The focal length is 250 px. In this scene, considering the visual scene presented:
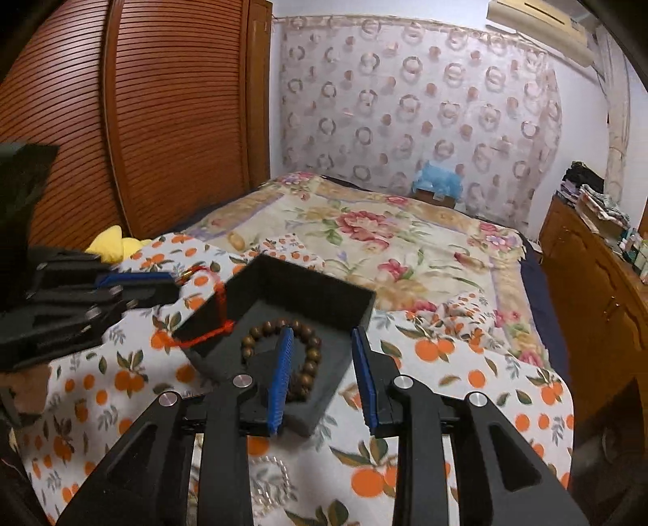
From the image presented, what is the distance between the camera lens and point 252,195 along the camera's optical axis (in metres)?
1.15

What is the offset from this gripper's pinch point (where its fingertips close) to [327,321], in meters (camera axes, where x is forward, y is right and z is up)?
(0.125, 0.004, -0.013)

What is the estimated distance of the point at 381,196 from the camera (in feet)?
4.21

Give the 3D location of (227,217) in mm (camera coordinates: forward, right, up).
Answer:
(931, -381, 222)

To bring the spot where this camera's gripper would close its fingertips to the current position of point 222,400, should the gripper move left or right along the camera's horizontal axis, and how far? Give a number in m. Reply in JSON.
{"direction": "left", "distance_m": 0.032}

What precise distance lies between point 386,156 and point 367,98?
50.5 centimetres

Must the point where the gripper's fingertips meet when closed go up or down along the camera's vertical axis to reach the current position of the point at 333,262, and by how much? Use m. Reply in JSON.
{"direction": "up", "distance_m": 0.071}

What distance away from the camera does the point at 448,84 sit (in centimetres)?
124.4

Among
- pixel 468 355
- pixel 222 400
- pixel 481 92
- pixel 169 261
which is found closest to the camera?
pixel 222 400

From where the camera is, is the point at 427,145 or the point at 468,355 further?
the point at 427,145

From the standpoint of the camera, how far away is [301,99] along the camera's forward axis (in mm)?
1746

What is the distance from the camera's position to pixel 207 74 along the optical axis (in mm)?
742

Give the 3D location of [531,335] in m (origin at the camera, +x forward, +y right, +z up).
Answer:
(0.558, 0.650, -0.194)

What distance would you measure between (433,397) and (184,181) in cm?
113.1

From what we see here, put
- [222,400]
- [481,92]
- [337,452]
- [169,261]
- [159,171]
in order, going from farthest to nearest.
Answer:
[481,92] → [159,171] → [169,261] → [337,452] → [222,400]

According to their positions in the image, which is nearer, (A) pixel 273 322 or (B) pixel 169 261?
(A) pixel 273 322

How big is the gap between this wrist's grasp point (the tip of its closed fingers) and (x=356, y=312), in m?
0.11

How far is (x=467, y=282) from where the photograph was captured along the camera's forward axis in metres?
0.76

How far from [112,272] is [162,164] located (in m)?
0.91

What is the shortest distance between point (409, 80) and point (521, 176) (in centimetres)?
109.6

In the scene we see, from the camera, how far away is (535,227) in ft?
4.76

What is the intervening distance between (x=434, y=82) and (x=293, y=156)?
1.40 m

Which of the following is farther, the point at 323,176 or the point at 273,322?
the point at 323,176

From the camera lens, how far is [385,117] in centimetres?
159.9

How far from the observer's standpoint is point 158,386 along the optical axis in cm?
18.7

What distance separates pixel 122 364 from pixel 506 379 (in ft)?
1.36

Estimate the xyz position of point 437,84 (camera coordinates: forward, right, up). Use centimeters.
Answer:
(128.3, 83.5, 137.0)
